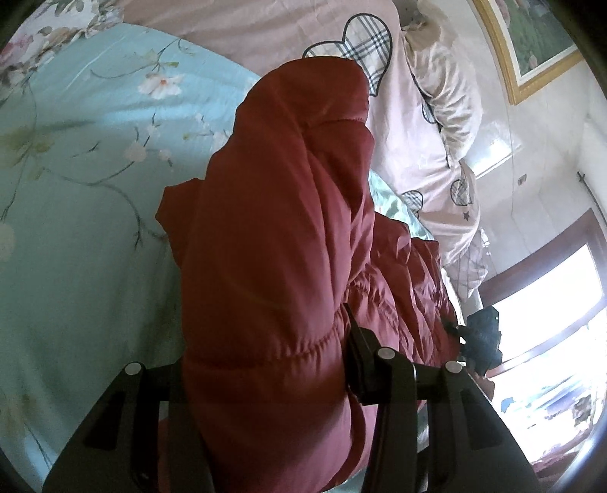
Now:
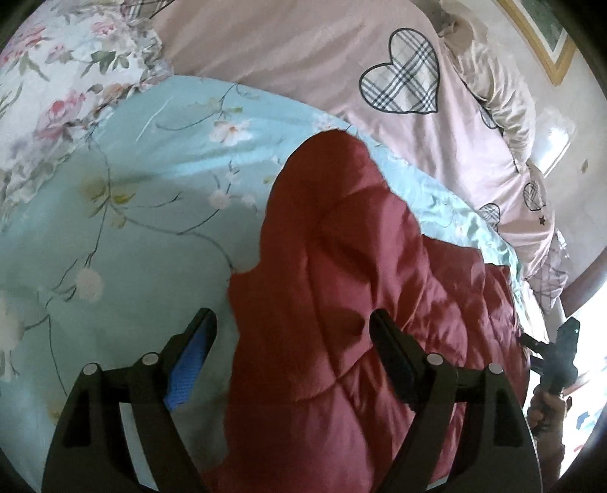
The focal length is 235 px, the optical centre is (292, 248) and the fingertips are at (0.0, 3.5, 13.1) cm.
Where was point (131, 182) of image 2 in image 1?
[54, 130]
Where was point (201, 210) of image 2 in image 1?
[116, 161]
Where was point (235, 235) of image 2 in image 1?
[146, 188]
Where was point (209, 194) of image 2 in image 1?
[127, 146]
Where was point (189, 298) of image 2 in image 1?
[94, 257]
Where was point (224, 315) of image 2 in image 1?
[126, 279]
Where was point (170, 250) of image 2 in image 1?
[81, 202]
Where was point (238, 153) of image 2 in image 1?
[163, 107]
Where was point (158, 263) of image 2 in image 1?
[67, 216]
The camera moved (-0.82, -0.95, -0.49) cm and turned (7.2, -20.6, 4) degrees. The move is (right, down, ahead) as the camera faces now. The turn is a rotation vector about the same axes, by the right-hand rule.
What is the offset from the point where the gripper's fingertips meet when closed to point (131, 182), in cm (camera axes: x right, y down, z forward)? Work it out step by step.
Same point in image 1: (54, 130)
Lens distortion: too large to triangulate
Depth ≈ 21.7 cm
Right of the camera ≈ -18.7 cm
Down from the camera ≈ -7.6 cm
From the fingertips = (right, down, depth) − fingertips = (-18.7, -7.6, 21.7) − (0.0, 3.5, 13.1) = (-18.7, -11.1, 8.6) cm
Between the fingers? no
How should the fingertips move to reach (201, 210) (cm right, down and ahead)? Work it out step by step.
Same point in image 1: (116, 161)
Lens distortion: too large to triangulate
Depth ≈ 24.4 cm
Right of the camera ≈ -10.1 cm
Down from the camera ≈ -4.2 cm
From the fingertips = (right, down, depth) − fingertips = (-10.1, -4.2, 24.4) − (0.0, 3.5, 13.1) = (-10.1, -7.7, 11.3) cm
Between the fingers? no
